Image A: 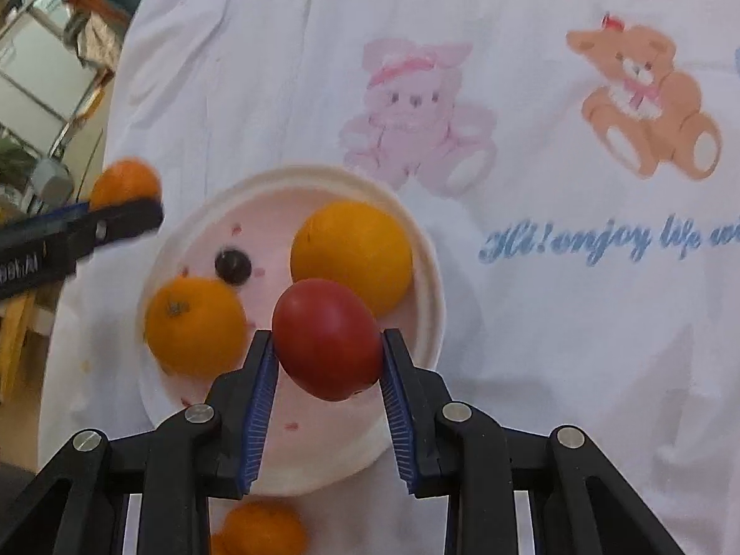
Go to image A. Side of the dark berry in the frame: left.
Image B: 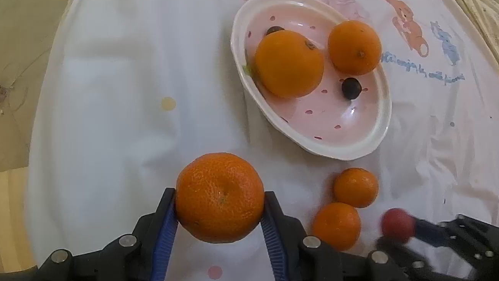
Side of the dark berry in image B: right.
